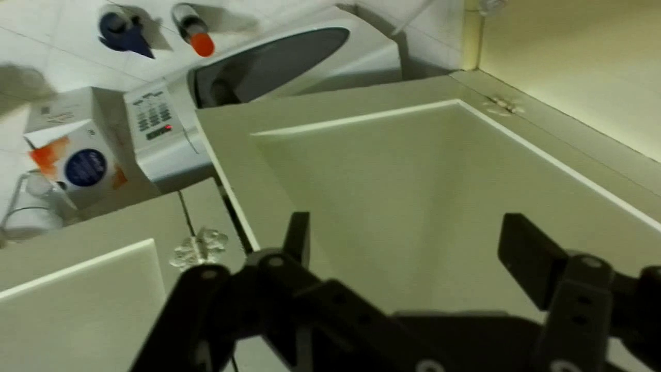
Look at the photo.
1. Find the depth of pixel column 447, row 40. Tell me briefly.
Close to 61.6 centimetres.
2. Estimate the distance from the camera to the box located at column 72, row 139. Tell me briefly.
Depth: 58.6 centimetres.
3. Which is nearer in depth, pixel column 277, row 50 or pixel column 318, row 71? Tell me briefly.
Closer: pixel column 318, row 71
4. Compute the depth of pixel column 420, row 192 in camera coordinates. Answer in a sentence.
The camera is 35.8 centimetres from pixel column 420, row 192.
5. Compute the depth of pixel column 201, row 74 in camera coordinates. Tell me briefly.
About 71.9 centimetres.
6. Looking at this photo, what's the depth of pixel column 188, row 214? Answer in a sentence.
It's about 47.2 centimetres away.
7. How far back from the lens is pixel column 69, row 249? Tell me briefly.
Roughly 43.9 centimetres.
